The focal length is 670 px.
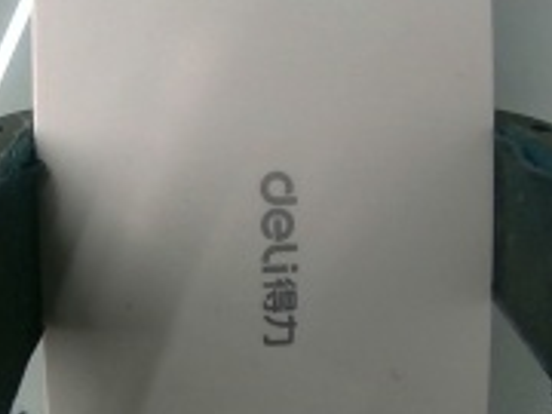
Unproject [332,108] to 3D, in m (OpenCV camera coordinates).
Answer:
(0.008, -0.014, 0.095)

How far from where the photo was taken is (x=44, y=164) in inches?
3.64

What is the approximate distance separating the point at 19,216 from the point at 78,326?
19mm

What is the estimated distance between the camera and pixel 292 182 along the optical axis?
0.095 m

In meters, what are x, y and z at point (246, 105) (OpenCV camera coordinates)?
(-0.004, -0.014, 0.094)

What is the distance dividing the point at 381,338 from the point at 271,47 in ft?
0.147

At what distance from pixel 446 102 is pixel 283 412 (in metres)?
0.050

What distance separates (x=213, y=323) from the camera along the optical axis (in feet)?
0.312

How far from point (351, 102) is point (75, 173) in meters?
0.040

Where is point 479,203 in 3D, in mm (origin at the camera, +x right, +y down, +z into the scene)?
(29, 0, 98)

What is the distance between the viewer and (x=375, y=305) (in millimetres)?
98

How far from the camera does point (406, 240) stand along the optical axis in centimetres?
9.7

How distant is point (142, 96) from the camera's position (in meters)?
0.093

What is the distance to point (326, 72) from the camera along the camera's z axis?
95 mm

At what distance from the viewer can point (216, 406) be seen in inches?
3.78

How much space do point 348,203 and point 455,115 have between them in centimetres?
2.0

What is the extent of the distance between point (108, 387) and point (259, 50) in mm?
53

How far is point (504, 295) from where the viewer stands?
9.8 centimetres
